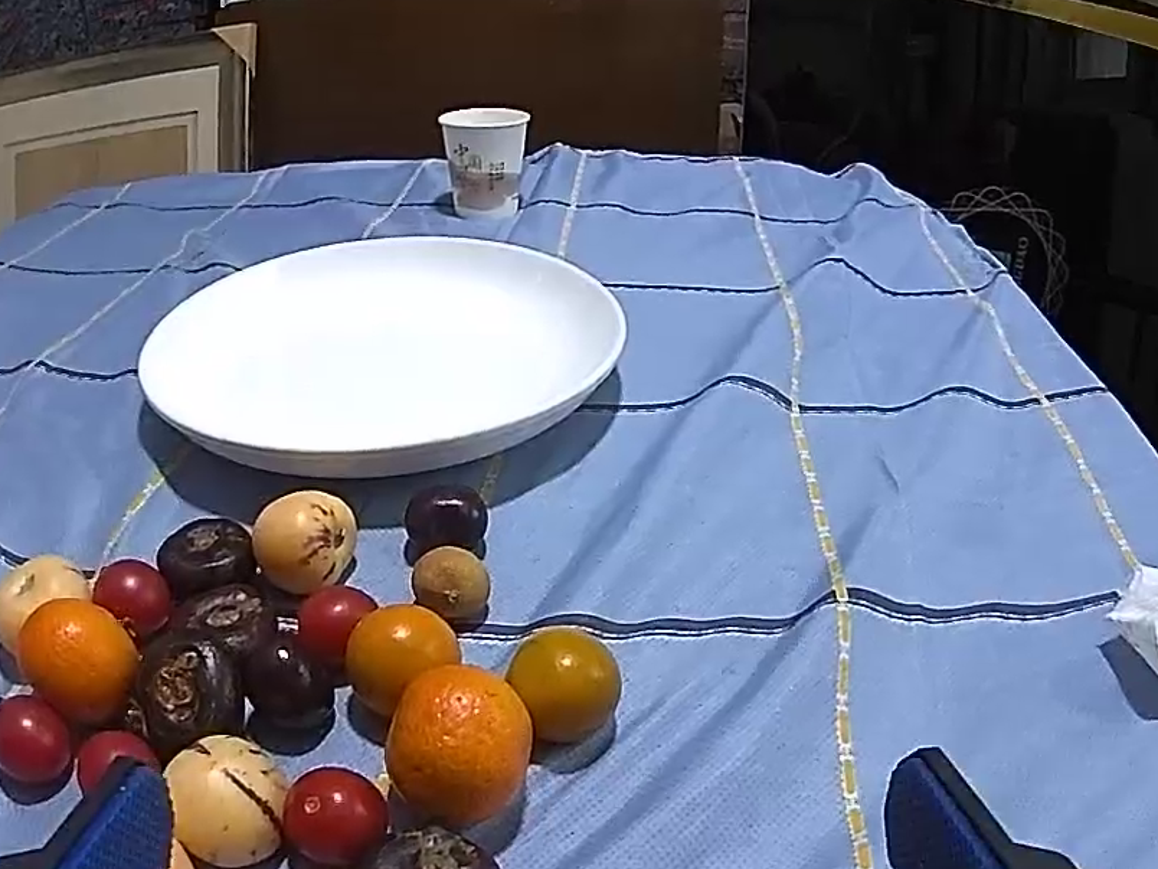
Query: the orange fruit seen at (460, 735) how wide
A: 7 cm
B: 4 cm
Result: B: 4 cm
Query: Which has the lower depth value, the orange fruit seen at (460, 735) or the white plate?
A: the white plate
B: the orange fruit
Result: B: the orange fruit
